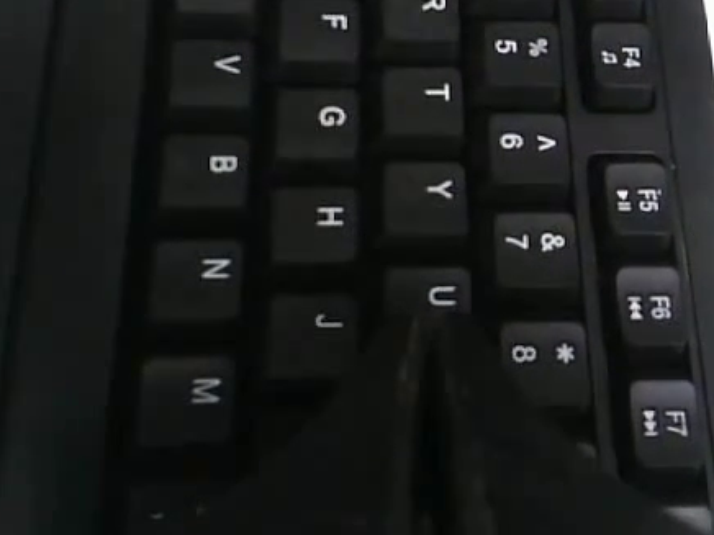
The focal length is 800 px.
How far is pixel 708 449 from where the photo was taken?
0.133 metres

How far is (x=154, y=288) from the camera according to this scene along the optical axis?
0.135m

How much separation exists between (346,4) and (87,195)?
58mm

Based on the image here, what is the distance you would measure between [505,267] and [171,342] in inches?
2.21

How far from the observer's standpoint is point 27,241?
5.51 inches

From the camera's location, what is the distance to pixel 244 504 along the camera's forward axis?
2.72 inches

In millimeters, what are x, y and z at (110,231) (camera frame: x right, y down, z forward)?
(-41, -6, 138)

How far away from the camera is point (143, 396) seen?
0.131 metres

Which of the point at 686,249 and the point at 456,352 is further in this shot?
the point at 686,249

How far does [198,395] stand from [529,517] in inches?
3.01

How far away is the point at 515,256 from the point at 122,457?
7.0cm

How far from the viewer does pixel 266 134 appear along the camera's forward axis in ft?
0.472

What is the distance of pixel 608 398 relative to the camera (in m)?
0.134

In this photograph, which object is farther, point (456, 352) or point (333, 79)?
point (333, 79)

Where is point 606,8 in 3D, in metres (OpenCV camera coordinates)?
(0.048, -0.050, 0.149)

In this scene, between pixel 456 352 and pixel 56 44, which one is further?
pixel 56 44

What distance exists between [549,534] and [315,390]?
73 mm

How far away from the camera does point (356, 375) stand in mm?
96

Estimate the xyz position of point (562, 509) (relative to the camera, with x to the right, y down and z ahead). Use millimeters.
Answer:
(17, 20, 67)

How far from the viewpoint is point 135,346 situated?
0.135 m
